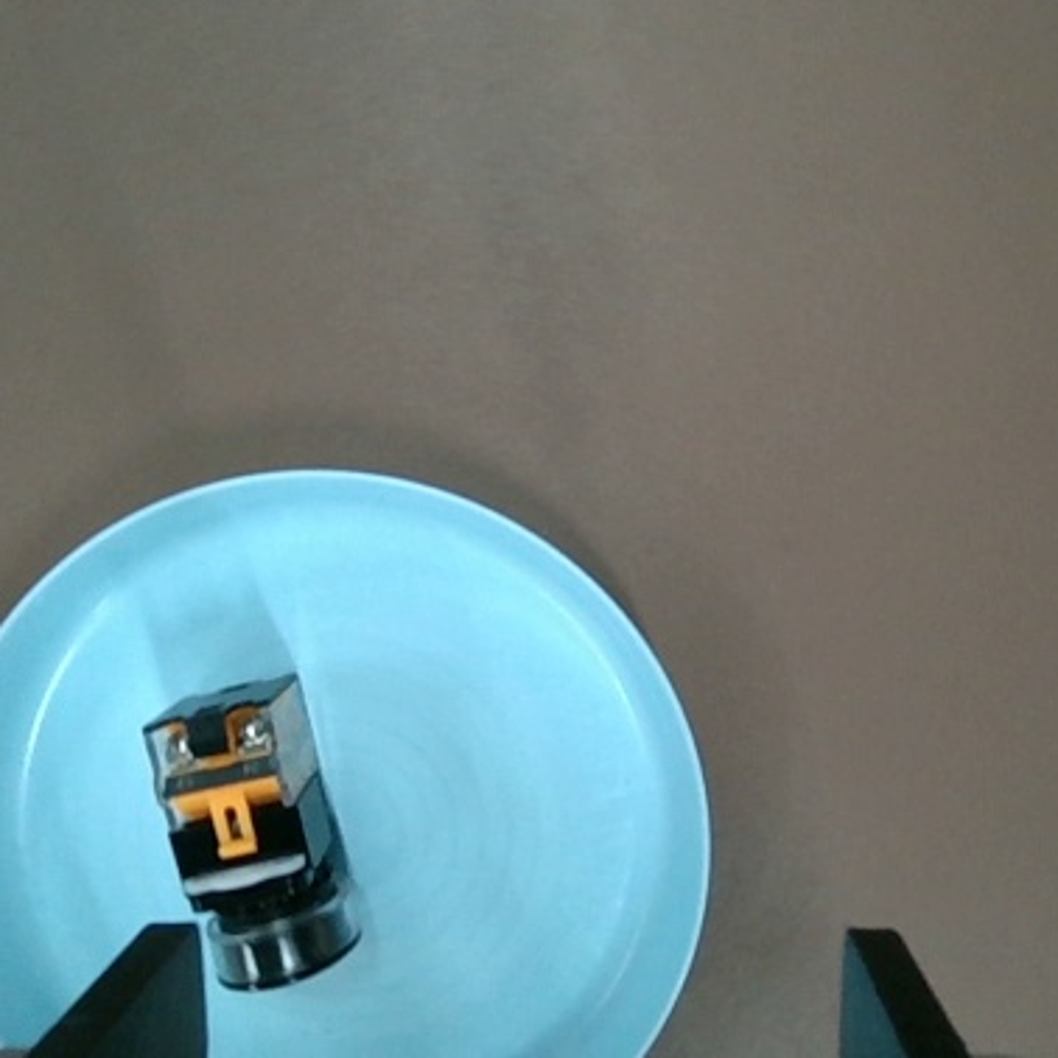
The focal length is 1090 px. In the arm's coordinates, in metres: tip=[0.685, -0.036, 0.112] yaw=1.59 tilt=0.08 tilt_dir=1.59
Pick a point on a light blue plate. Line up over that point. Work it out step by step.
Light blue plate: at (516, 790)
Going straight down, the gripper lands at: (517, 784)
Offset right in the picture ≈ -0.001 m
Offset up in the picture ≈ -0.001 m
Picture right, in the arm's axes = (cos(yaw), sin(yaw)) = (cos(1.59), sin(1.59)) = (-0.019, 1.000)
Picture up, in the arm's axes = (-sin(yaw), cos(yaw)) = (-1.000, -0.019)
Move = offset right · picture right + offset up · picture up = -0.001 · (-0.019, 1.000) + (-0.001) · (-1.000, -0.019) = (0.001, -0.001) m
Target = tip + move = (0.685, -0.036) + (0.001, -0.001) = (0.686, -0.037) m
Distance to move = √(0.001² + (-0.001)²) = 0.001 m
Lined up before the move (within 0.02 m)? 0.001 < 0.02, so yes
